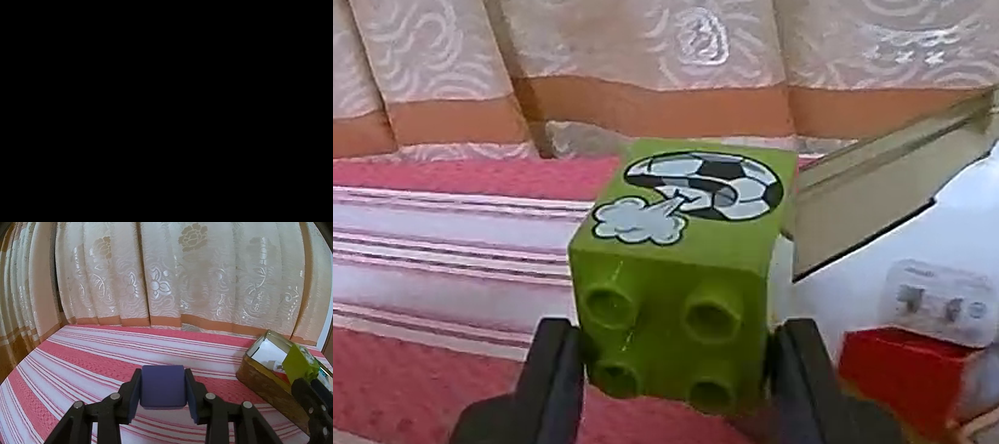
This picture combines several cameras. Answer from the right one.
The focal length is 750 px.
| farther item, the green toy brick @ (679,272) vs the red brick @ (901,375) | The red brick. |
| camera range to the white plug @ (937,308) | 8 inches. |
| the green toy brick @ (679,272) span | 2 inches. |
| the green toy brick @ (679,272)–the red brick @ (901,375) distance | 3 inches. |
